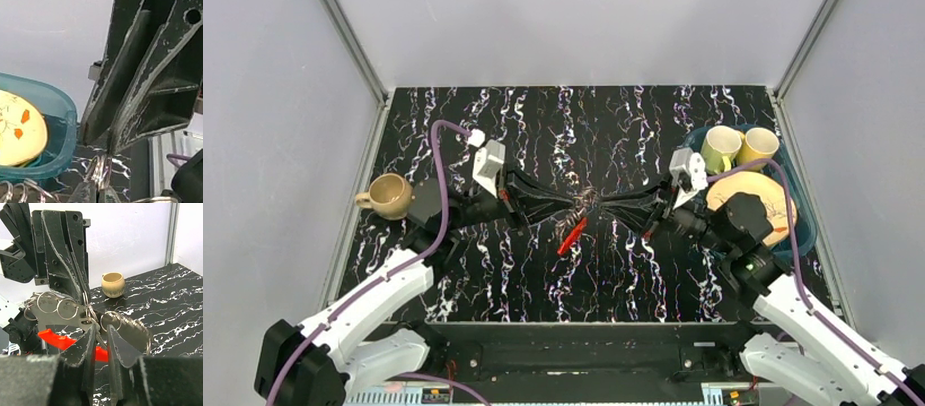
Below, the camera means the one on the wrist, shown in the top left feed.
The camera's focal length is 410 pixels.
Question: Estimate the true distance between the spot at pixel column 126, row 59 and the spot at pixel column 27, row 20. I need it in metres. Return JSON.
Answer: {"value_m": 0.603}

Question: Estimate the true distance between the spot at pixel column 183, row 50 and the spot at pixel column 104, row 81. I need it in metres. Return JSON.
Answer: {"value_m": 0.056}

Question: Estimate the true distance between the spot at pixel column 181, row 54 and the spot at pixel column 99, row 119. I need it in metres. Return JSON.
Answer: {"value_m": 0.065}

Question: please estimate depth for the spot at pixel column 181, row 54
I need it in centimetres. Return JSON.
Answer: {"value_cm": 23.1}

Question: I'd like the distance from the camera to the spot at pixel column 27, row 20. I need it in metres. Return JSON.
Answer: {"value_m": 0.782}

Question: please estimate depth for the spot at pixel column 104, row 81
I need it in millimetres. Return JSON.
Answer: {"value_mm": 201}

